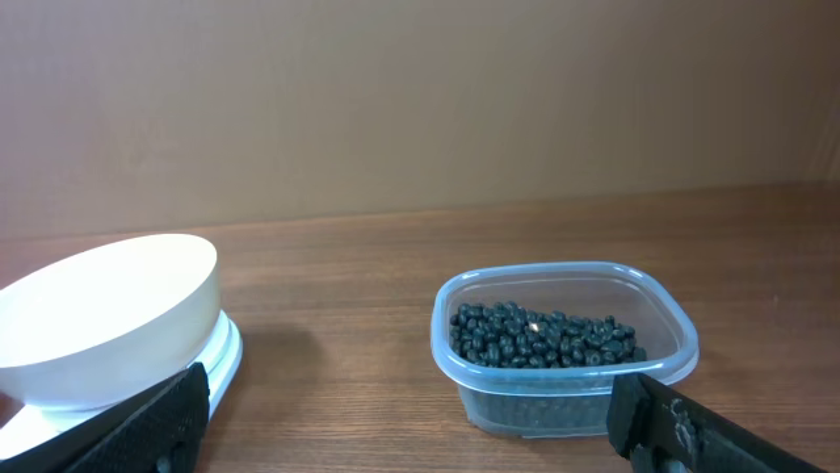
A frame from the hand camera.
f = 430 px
What about the round plain white bowl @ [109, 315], within 280 mm of the jaw tips?
Answer:
no
How far in front of the end effector tip, along its axis, is the scale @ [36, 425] (mm)?
Answer:
Approx. 151 mm.
The scale, left of the hand or right of it?
Answer:
Left.
Looking at the wrist feed, should the fingers be moved up or down to point at the scale?
Answer:
Camera frame says down.
